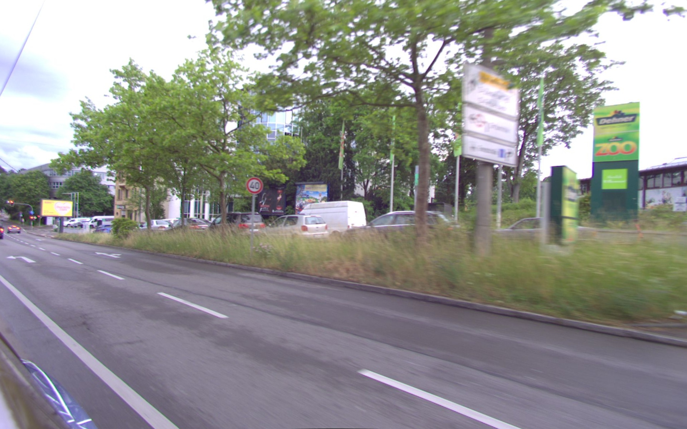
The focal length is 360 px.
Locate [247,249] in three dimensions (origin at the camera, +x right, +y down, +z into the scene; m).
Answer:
(-3.37, 1.31, 13.33)

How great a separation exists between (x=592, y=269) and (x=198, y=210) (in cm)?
4725

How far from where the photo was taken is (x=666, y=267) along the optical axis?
583cm

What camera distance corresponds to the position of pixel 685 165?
38.7 meters

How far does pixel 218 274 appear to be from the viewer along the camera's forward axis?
11617mm

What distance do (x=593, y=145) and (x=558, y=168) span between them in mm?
14640

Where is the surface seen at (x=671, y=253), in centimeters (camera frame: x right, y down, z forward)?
(581, 68, 622)

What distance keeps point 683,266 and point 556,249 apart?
2017 millimetres

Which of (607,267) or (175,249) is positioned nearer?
(607,267)

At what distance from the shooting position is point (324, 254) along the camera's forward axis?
36.5 feet

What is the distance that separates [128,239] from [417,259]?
20.8 meters

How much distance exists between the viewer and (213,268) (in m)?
13.3

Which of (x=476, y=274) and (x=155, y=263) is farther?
(x=155, y=263)

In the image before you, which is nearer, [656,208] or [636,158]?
[636,158]

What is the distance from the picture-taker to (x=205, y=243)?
16.0m

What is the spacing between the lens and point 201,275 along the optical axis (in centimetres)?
1132

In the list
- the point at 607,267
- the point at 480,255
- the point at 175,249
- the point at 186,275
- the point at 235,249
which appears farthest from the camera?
the point at 175,249

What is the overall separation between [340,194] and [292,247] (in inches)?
729

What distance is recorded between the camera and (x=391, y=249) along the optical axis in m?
9.16

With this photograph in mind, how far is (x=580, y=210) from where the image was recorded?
85.1ft

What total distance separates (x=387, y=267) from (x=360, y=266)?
0.75 metres

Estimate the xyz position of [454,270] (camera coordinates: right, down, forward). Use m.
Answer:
(2.32, 1.12, 7.14)

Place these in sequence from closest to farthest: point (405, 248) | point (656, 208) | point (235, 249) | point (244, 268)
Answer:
1. point (405, 248)
2. point (244, 268)
3. point (235, 249)
4. point (656, 208)
